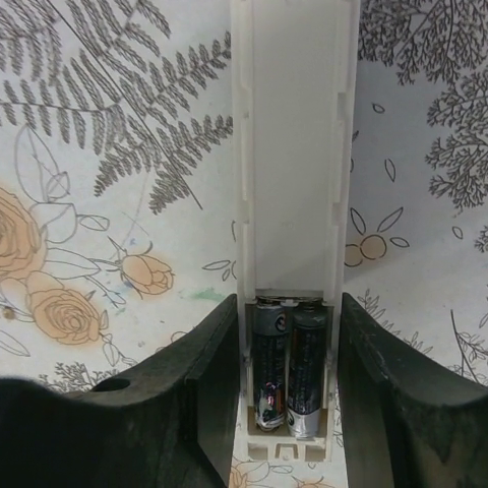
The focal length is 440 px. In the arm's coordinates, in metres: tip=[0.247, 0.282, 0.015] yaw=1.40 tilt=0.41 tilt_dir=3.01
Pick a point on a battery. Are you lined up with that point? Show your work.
Battery: at (309, 314)
Where the gripper would land: (288, 302)
Error right in the image ~ 0.006 m
Error up in the image ~ 0.010 m (measured parallel to the ground, though from here the point appears below the landing spot)
Image right, in the arm's axes = (cos(yaw), sin(yaw)) = (cos(1.40), sin(1.40)) = (0.170, 0.985)
Image up, in the arm's axes = (-sin(yaw), cos(yaw)) = (-0.985, 0.170)
Move = error right * image right + error up * image up = 0.006 * (0.170, 0.985) + 0.010 * (-0.985, 0.170) = (-0.009, 0.008) m
Goal = tip + move = (0.247, 0.282) + (-0.009, 0.008) = (0.238, 0.290) m
Length of the move = sqrt((-0.009)**2 + 0.008**2) = 0.012 m
Lined up (within 0.02 m)? 0.012 < 0.02, so yes
